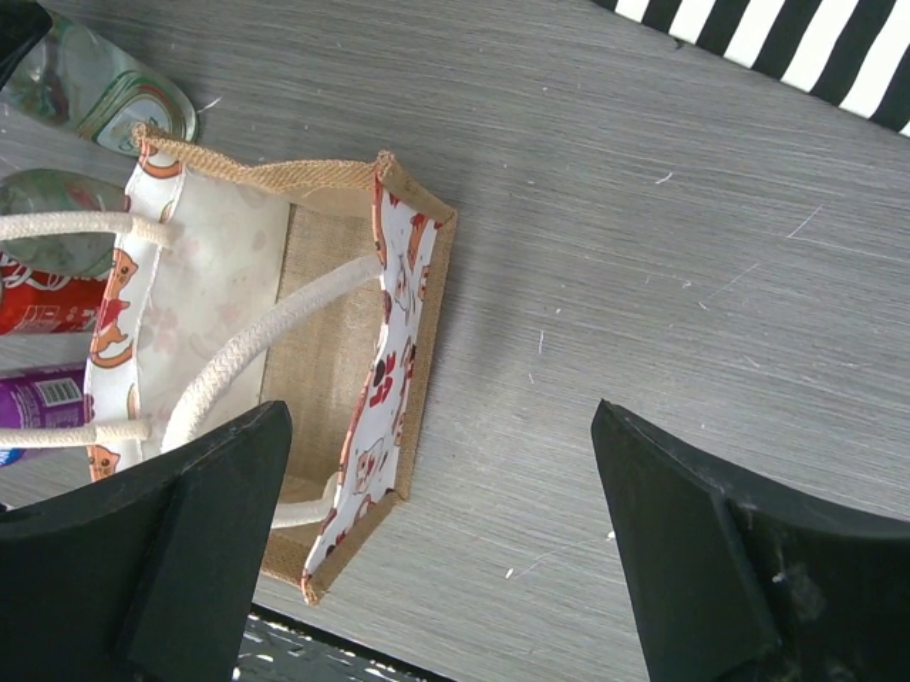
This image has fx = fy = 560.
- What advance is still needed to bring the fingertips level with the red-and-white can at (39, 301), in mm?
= 170
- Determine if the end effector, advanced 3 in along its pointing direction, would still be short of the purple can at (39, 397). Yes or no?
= Yes
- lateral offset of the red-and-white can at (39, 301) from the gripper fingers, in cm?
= 26.3 to the left
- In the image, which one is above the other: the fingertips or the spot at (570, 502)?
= The fingertips
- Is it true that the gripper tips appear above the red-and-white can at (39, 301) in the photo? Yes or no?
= No
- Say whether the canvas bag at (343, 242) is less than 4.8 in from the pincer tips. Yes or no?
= No
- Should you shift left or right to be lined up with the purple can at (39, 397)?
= left
